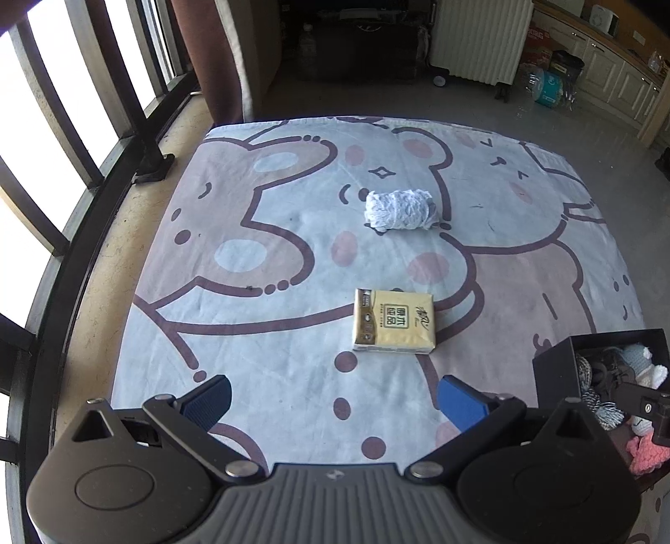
distance camera the point at [192, 312]
Use centimeters. Just the number.
=> 31.5
Camera distance of the point at [543, 206]? Use centimeters. Just the number.
=> 38.5
Is the point at [145, 269] further away from the camera than the point at [403, 55]?
=> nope
What distance is the point at [104, 188] from the camera at? Use centimeters. Just the number.
=> 35.8
please estimate depth for the point at [102, 277]
Use centimeters. Just the number.
=> 40.8
